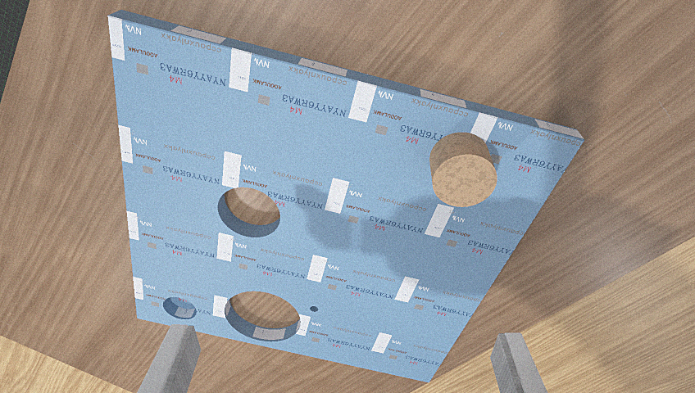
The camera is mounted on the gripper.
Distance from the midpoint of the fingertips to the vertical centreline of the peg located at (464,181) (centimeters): 4 centimeters
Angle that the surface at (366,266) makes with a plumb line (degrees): 90 deg
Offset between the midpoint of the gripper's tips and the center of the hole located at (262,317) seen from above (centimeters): 13 centimeters
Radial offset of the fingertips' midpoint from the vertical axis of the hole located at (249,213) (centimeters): 6 centimeters
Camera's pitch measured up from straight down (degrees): 36 deg
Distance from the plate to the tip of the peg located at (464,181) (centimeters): 2 centimeters
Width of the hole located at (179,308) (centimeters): 2 centimeters
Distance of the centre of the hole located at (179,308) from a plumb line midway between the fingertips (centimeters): 16 centimeters
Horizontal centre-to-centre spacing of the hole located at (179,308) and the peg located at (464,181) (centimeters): 20 centimeters
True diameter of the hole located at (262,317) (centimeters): 5 centimeters
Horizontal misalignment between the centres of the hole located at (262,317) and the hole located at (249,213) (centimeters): 8 centimeters
